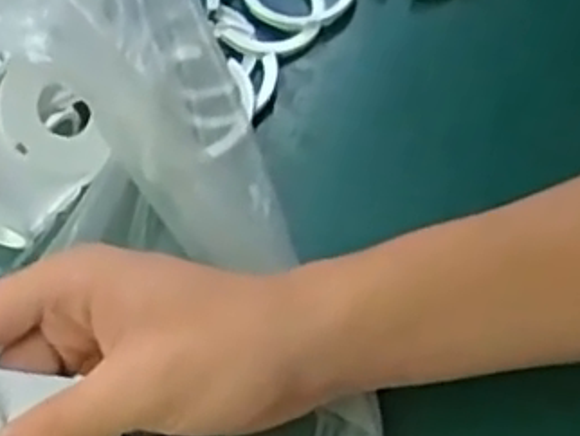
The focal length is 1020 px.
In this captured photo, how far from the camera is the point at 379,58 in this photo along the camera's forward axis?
450 mm

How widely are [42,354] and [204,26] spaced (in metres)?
0.170

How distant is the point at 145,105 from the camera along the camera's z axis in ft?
1.273

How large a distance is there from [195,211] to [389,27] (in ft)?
0.454

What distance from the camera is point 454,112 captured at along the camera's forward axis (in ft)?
1.426

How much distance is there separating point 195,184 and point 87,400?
0.378 feet

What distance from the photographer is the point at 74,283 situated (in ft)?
1.012

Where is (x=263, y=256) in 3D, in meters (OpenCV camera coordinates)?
(-0.010, 0.014, 0.377)

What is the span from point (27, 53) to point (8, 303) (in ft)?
0.312

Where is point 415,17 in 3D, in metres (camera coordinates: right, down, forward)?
(0.054, -0.088, 0.458)

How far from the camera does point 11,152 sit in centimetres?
39.3

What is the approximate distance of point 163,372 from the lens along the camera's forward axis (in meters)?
0.293

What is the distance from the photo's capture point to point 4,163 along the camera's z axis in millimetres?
391

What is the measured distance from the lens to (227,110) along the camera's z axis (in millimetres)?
416

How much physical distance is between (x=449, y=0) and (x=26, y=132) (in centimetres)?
19.4

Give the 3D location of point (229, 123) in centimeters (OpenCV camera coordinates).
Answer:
(-2.5, -3.8, 41.4)

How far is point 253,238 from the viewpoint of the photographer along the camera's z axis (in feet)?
1.253

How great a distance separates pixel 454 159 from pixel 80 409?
0.198 meters
